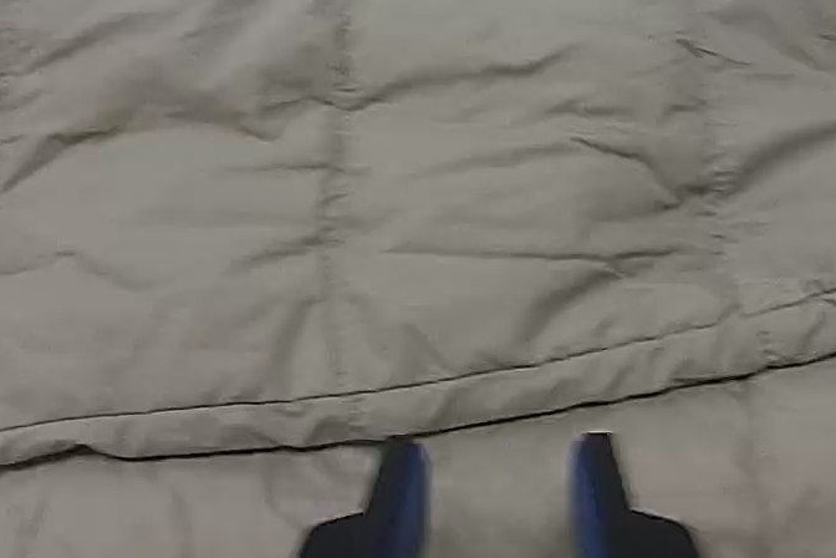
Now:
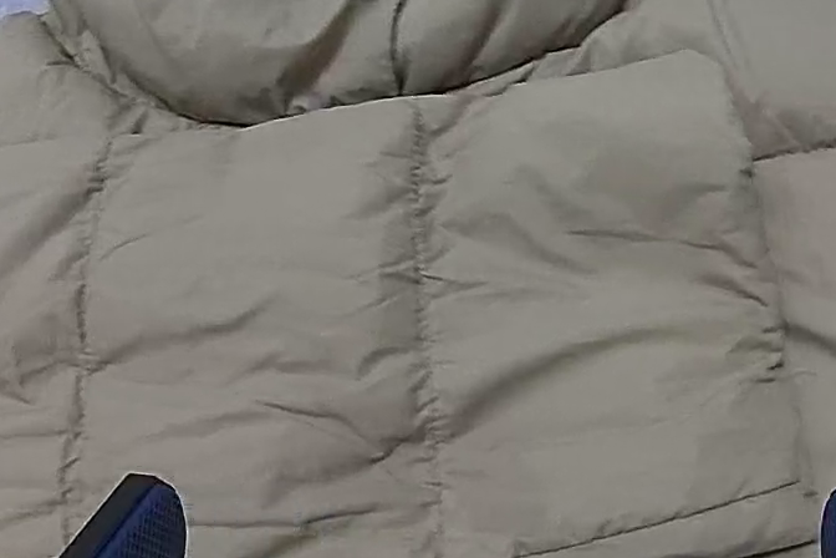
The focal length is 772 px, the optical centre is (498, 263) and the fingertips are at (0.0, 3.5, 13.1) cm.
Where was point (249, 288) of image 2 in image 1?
[550, 35]
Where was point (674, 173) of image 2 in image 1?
out of view
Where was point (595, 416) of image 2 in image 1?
out of view
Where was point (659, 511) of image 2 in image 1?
out of view
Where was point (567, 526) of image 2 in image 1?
out of view
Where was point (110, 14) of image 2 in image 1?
out of view
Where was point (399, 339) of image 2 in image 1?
[691, 99]
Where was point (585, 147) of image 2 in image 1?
out of view
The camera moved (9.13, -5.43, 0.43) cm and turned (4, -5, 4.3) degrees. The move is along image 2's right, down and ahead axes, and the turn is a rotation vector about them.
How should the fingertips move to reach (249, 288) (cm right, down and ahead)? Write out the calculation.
Same point in image 1: (550, 35)
Lens distortion: small
Corrected for the turn = (550, 35) rotated by (-4, 5, -4.3) degrees = (601, 85)
Parallax in x = 601 - 249 = 352 px
Pixels from centre = 601 - 498 = 103 px
Depth = (focal length × move right - pixels from centre × move ahead) / parallax = (772 × 9.13 - 103 × 0.43) / 352 = (7048.36 - 44.29) / 352 = 7004.07 / 352 = 19.9 cm
Right of the camera ≈ -6.7 cm
Down from the camera ≈ 0.7 cm
Offset = (right, down, depth) - fingertips = (-6.7, 0.7, 19.9) - (0.0, 3.5, 13.1) = (-6.7, -2.8, 6.8) cm
Would closing now pinch that exact spot? no
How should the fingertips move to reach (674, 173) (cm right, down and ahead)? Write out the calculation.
Same point in image 1: out of view, so can't triangulate
Depth by eye ≈ 19.4 cm
Right of the camera = (x - centre x) × depth / focal length = (674 - 498) × 19.4 / 772 = 4.4 cm
Down from the camera = (y - centre y) × depth / focal length = (173 - 263) × 19.4 / 772 = -2.3 cm
Offset = (right, down, depth) - fingertips = (4.4, -2.3, 19.4) - (0.0, 3.5, 13.1) = (4.4, -5.8, 6.3) cm
Would closing now pinch that exact spot? no
